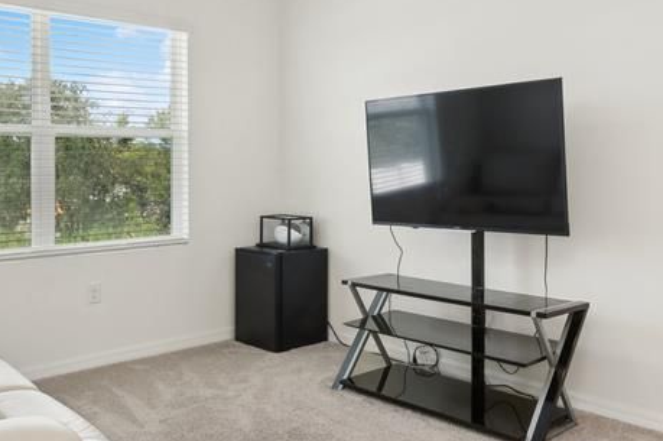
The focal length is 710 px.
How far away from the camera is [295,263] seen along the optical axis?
450cm

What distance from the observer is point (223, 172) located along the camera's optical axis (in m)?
4.75

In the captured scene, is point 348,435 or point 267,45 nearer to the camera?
point 348,435

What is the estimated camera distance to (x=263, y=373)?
13.2 feet

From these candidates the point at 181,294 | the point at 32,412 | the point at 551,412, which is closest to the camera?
the point at 32,412

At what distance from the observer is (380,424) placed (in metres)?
3.24

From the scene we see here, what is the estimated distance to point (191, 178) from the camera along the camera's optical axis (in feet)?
15.0

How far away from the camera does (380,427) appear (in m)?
3.20

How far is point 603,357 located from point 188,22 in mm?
3119

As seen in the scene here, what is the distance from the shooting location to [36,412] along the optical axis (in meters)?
2.19

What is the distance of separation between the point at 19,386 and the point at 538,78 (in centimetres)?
259

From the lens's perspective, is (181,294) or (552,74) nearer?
(552,74)

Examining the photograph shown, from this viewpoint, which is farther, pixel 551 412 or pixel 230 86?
pixel 230 86

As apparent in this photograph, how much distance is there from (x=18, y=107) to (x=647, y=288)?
131 inches

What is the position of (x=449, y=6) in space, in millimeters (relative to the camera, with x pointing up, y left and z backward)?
(1173, -653, -3863)

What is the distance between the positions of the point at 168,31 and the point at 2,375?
2.55 meters

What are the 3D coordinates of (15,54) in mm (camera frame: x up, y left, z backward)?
(891, 1683, -3894)

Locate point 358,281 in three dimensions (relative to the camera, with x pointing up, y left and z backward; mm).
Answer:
(-307, -146, -3660)

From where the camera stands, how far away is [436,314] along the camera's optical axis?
160 inches

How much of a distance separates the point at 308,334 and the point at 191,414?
133cm

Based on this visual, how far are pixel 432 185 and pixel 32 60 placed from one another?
2.29 meters

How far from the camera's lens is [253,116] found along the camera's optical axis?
4891 millimetres

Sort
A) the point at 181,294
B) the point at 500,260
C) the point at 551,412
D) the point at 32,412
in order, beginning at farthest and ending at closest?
the point at 181,294, the point at 500,260, the point at 551,412, the point at 32,412
